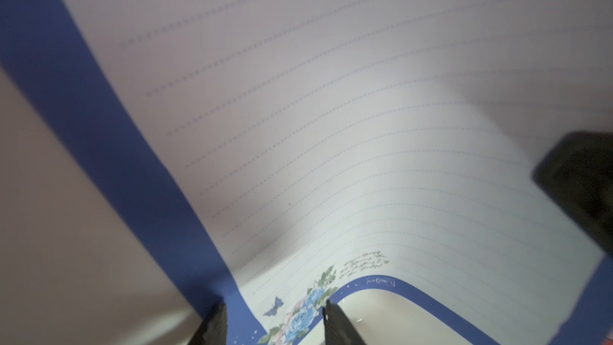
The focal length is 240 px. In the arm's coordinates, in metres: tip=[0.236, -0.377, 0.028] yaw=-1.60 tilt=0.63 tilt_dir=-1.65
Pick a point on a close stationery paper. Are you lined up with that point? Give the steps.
Close stationery paper: pixel (349, 110)
Spot straight below the gripper: (256, 294)
Gap right in the image ≈ 0.033 m
Gap up in the image ≈ 0.071 m
Image right, in the arm's axes = (cos(yaw), sin(yaw)) = (cos(-1.60), sin(-1.60)) = (-0.029, -1.000)
Image up, in the arm's axes = (-sin(yaw), cos(yaw)) = (1.000, -0.029)
Move = gap right * image right + gap up * image up = 0.033 * (-0.029, -1.000) + 0.071 * (1.000, -0.029) = (0.070, -0.035) m
Goal = tip + move = (0.236, -0.377) + (0.070, -0.035) = (0.306, -0.412) m
Distance to move = sqrt(0.070^2 + (-0.035)^2) = 0.078 m
Lined up (within 0.02 m)? 0.078 >= 0.02, so no
